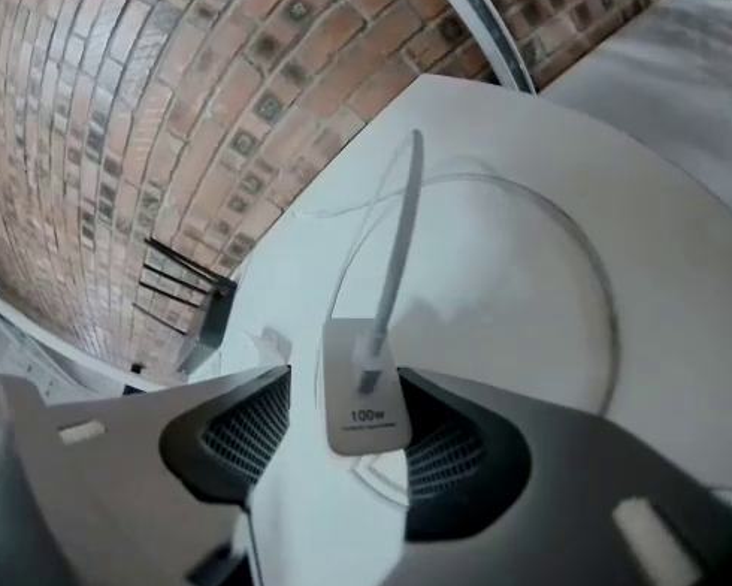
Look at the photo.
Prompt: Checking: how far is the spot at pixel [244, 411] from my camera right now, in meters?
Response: 0.073 m

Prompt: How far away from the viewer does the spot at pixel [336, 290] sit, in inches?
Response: 7.5 in

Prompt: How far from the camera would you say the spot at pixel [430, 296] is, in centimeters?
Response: 13.0 cm

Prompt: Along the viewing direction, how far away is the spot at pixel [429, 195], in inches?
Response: 6.3 in

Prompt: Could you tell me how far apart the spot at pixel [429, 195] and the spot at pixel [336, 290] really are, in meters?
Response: 0.108 m

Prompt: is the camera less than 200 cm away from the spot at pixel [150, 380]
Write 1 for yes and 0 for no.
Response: 1

